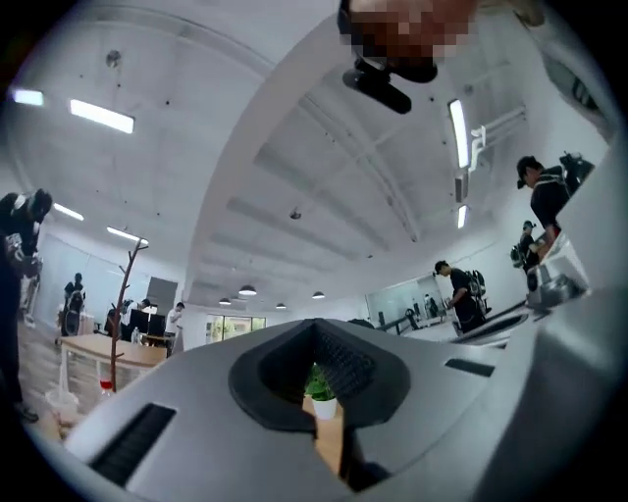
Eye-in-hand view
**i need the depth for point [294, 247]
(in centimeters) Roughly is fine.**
473 centimeters

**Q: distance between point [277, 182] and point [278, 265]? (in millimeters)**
3414 millimeters

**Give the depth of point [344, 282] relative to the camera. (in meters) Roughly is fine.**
6.20 meters

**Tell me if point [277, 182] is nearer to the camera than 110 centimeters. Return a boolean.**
false

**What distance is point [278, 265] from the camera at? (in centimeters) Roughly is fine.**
543 centimeters

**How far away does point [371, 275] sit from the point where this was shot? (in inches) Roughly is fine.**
222 inches

